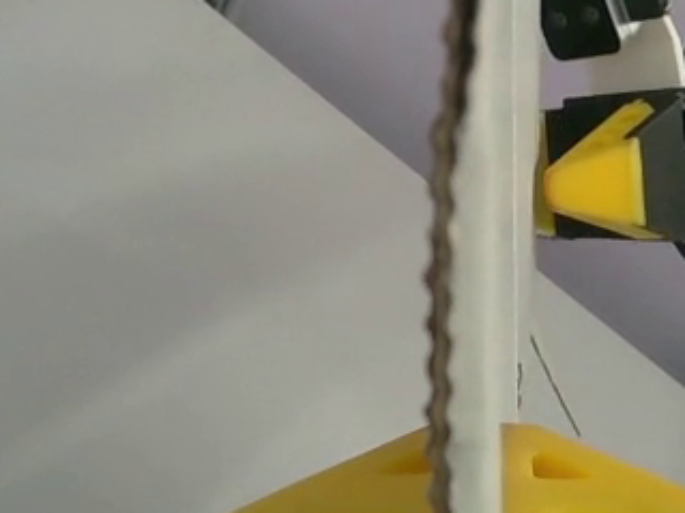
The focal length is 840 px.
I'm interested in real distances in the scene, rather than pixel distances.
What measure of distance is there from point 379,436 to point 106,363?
0.173 m

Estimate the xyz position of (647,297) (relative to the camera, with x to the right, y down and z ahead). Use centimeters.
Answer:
(31.0, 4.2, 83.5)

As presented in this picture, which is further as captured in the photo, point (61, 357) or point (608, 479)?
point (61, 357)

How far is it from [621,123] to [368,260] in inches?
15.87

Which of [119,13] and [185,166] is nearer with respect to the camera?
[185,166]

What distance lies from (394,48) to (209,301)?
43.2 centimetres

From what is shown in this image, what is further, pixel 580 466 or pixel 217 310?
pixel 217 310

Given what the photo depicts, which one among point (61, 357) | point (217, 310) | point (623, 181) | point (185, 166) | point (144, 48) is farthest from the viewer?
point (144, 48)

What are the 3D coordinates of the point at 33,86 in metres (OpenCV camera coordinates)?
(-0.233, -0.130, 0.661)

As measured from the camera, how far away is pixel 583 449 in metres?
0.083

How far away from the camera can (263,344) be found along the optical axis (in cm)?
56.6

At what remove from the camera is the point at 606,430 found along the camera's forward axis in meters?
0.673

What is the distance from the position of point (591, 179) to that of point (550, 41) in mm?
99

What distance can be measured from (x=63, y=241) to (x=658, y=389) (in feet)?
1.710

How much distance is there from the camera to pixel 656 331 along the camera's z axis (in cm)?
84.4

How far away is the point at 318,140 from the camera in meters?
0.812

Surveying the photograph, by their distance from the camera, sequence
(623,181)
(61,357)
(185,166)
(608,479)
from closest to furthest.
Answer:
(608,479), (623,181), (61,357), (185,166)

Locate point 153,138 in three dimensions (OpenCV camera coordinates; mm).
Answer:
(-149, -95, 687)

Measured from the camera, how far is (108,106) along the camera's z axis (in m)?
0.690

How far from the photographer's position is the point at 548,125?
313 millimetres

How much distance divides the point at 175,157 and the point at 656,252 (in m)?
0.468

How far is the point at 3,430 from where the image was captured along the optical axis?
0.441 m

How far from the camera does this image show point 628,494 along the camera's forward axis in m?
0.073
